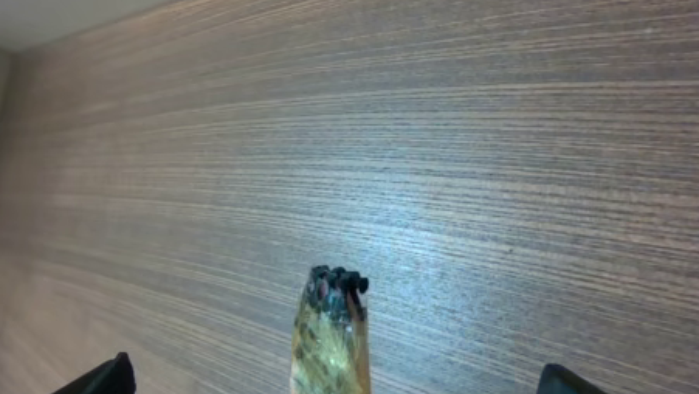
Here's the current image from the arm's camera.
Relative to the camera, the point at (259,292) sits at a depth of 0.29 m.
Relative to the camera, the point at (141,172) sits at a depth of 0.41 m.
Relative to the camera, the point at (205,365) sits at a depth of 0.31 m.
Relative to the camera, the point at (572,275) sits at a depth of 0.19 m.
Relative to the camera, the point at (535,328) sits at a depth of 0.19 m.
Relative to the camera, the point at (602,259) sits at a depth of 0.18 m.
